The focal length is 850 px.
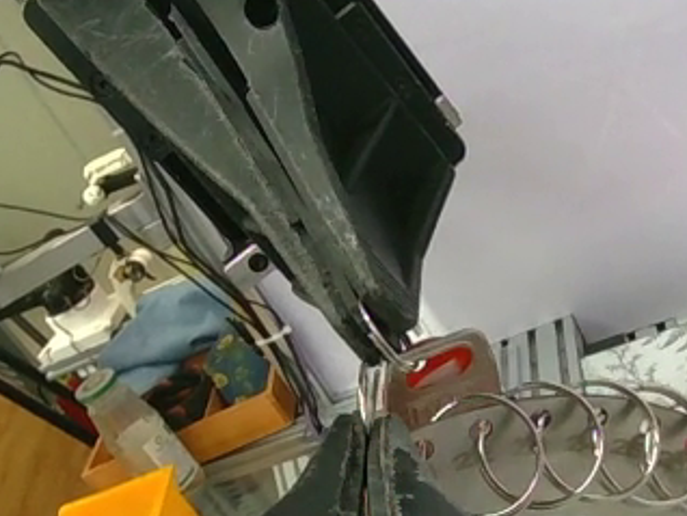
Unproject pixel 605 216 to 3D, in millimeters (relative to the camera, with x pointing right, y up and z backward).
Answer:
(253, 39, -810)

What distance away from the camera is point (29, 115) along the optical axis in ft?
8.324

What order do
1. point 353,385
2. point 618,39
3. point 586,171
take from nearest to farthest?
point 618,39, point 586,171, point 353,385

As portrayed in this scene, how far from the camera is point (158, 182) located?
0.832 meters

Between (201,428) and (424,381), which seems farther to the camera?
(201,428)

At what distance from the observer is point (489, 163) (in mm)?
803

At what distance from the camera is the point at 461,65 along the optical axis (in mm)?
763

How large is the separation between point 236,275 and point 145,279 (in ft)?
4.142

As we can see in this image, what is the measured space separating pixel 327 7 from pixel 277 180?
2.29 inches

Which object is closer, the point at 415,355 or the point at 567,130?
the point at 415,355

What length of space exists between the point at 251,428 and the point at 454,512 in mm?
877

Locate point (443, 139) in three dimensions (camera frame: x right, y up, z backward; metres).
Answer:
(0.025, 0.030, -0.216)

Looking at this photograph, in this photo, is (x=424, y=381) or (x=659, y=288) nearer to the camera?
(x=424, y=381)

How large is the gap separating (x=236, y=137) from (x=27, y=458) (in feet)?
8.207

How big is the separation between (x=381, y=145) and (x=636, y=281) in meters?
0.697

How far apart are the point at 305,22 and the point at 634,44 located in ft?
1.966

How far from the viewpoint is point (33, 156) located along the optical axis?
8.487 ft

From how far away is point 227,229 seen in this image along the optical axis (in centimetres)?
24.2

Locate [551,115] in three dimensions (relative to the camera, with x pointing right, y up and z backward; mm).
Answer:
(189, 128, -772)

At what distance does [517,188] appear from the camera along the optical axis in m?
0.811

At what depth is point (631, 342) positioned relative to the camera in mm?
814

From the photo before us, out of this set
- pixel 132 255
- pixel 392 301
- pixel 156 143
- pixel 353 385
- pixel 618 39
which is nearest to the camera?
pixel 392 301

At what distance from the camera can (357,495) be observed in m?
0.105
